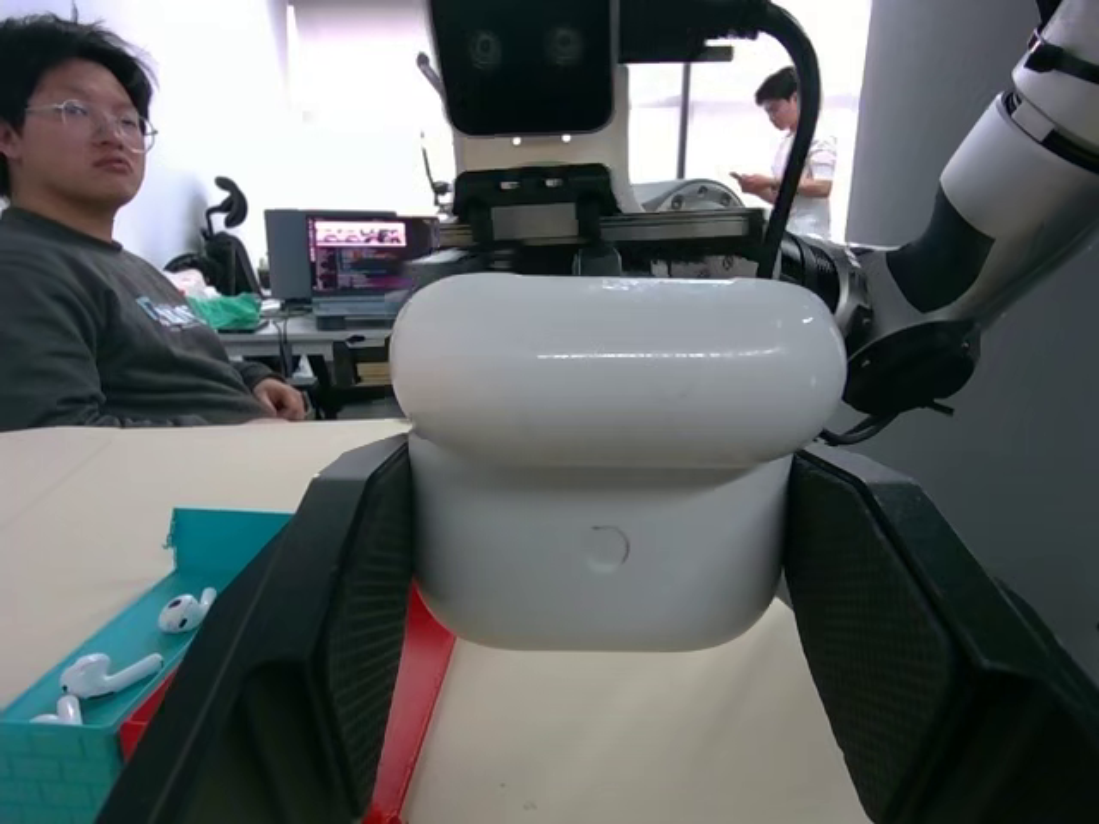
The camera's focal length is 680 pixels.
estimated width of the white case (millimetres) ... 49
